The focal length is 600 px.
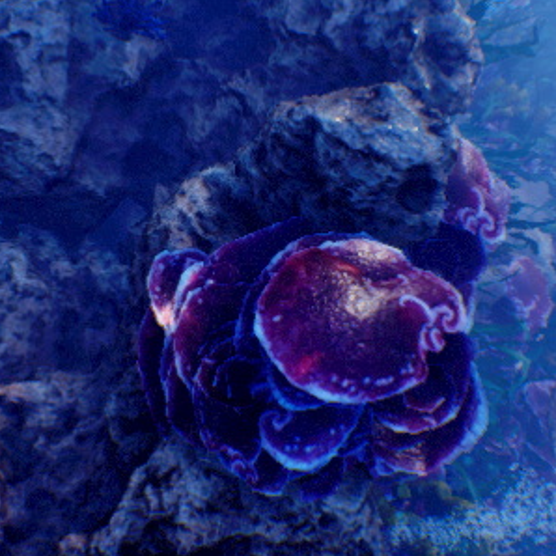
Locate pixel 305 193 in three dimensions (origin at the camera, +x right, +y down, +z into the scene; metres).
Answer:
(0.15, -0.53, 3.57)

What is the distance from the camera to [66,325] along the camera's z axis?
4.60 m

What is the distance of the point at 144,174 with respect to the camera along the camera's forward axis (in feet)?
17.8

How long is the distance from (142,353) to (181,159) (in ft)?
8.78

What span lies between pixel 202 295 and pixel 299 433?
843mm

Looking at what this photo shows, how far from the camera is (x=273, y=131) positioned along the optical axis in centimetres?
358

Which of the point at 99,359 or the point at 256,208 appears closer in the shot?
the point at 256,208

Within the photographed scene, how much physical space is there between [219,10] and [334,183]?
3136mm

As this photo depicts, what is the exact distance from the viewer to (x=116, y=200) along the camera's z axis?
5247mm

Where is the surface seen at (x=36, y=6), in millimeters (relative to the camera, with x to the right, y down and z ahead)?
(-1810, -2033, 4126)

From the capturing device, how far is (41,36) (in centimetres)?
415

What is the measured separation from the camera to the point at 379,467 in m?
3.10

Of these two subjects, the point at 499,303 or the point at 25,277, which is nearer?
the point at 25,277

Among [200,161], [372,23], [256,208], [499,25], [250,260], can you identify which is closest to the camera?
[250,260]

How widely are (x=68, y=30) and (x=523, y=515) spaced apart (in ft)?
22.6

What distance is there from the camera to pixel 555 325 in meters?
7.34

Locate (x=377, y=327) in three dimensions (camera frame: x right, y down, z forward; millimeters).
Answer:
(442, 206, 2805)

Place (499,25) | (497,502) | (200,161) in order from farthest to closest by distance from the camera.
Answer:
(499,25) → (497,502) → (200,161)

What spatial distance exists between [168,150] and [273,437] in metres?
3.23

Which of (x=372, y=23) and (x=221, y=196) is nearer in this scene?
(x=221, y=196)

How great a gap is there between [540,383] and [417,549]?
300 centimetres

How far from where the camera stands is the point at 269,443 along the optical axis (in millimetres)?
2776

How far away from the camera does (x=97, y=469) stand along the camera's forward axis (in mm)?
3436
